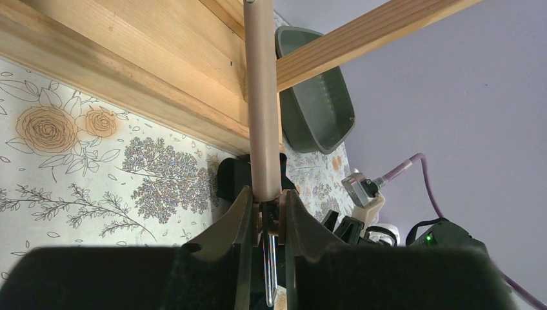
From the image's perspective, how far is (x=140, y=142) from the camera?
28.1cm

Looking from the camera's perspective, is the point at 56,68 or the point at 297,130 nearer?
the point at 56,68

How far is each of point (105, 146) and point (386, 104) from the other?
30.84 inches

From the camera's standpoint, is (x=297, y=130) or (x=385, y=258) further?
(x=297, y=130)

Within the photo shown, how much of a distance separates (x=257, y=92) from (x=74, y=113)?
0.197 meters

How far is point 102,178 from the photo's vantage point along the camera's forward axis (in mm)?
241

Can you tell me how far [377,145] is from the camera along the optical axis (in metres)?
0.845

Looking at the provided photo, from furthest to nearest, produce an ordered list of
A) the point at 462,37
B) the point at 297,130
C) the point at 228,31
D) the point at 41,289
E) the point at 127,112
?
the point at 462,37, the point at 297,130, the point at 228,31, the point at 127,112, the point at 41,289

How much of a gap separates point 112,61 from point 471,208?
0.824m

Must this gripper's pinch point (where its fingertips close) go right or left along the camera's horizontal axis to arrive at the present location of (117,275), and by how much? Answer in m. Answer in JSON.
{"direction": "left", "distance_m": 0.016}

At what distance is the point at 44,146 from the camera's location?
212mm

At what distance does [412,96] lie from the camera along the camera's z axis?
799 mm

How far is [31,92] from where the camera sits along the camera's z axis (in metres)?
0.213

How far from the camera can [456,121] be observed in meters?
0.736

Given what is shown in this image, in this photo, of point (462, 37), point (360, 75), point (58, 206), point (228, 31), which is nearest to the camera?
point (58, 206)

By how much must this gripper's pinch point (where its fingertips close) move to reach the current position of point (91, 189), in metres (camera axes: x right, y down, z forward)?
(-0.151, 0.008, 0.083)

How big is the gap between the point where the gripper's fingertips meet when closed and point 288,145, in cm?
39.4

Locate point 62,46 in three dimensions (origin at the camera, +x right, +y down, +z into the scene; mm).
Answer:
(-152, -80, 197)

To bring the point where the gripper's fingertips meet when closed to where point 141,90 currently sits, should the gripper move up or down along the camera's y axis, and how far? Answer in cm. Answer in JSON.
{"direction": "up", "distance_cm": 8.0}

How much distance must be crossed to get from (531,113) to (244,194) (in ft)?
2.709

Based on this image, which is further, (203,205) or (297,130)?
(297,130)

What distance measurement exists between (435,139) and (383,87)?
21.6cm

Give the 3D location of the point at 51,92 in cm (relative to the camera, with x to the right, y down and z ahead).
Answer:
(-18.2, -5.3, 22.5)

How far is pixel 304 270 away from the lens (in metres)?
0.046

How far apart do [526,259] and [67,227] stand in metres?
0.883

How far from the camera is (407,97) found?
0.806 metres

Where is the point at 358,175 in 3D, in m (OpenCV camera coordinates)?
(0.107, 0.023, 0.355)
